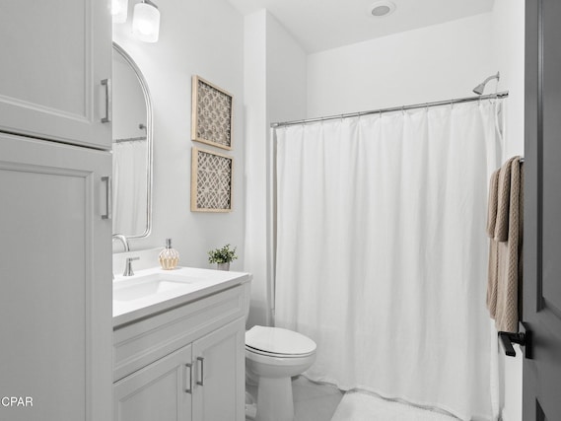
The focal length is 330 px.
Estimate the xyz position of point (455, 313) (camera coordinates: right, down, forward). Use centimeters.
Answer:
(98, 57, 187)

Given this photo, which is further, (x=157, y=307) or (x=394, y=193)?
(x=394, y=193)

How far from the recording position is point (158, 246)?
174 cm

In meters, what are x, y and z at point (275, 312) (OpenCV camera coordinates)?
(-0.04, 0.72, 2.36)

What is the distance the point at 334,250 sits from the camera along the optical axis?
2.19m

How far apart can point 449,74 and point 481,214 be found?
131cm

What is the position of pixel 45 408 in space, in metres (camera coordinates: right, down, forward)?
(-0.49, 0.42, 0.69)

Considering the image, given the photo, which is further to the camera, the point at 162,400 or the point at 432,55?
the point at 432,55

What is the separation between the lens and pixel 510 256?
1.18 m

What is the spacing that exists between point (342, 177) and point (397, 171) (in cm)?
34

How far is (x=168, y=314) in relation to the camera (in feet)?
3.58

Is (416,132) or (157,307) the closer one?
(157,307)

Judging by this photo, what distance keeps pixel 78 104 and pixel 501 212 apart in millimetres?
1396

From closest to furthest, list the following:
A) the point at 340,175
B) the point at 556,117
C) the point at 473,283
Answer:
the point at 556,117
the point at 473,283
the point at 340,175

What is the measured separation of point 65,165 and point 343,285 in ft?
5.78

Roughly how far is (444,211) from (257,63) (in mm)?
1625

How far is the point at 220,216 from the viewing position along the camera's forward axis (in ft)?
7.27

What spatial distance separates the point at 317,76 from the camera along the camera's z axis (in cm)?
302

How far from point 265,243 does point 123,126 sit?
123 centimetres

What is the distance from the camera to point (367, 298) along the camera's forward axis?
2.08 meters

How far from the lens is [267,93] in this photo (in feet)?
7.90

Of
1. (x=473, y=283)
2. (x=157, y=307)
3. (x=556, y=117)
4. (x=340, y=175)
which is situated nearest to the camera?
(x=556, y=117)

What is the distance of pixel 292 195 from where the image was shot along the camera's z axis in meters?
2.32
